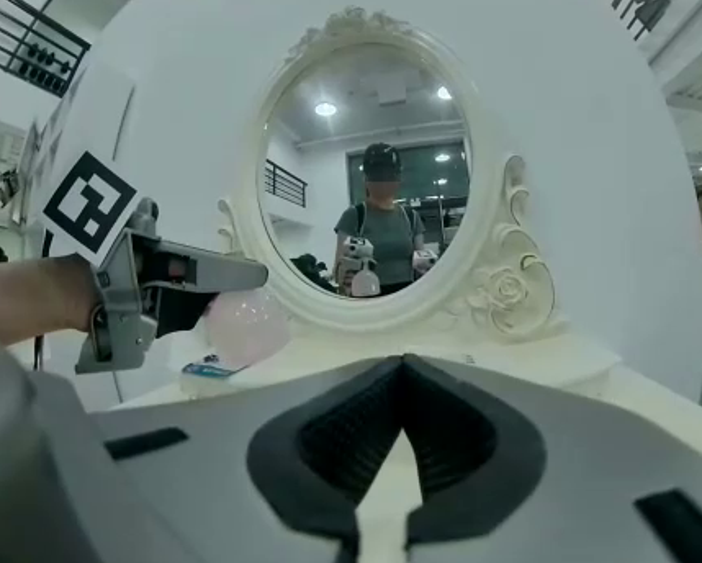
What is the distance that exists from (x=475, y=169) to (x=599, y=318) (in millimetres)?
361

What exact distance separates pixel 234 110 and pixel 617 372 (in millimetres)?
967

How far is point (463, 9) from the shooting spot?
31.7cm

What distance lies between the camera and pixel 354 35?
1.286ft

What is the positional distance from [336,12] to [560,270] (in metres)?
0.765

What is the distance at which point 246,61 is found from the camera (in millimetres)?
481

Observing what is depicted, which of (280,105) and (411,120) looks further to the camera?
(280,105)

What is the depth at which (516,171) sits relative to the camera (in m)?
0.323

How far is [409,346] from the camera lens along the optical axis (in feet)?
1.346

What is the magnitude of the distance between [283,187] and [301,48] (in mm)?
335

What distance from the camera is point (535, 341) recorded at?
33.6 centimetres

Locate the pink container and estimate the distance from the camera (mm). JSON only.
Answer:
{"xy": [246, 328], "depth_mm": 233}

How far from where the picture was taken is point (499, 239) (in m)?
0.345

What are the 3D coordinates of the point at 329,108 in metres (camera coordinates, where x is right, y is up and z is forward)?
(-0.060, 0.363, 0.455)

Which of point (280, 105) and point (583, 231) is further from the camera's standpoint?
point (280, 105)

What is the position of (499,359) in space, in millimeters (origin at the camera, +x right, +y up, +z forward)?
(209, -121, 317)

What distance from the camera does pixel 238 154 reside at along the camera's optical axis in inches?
19.57
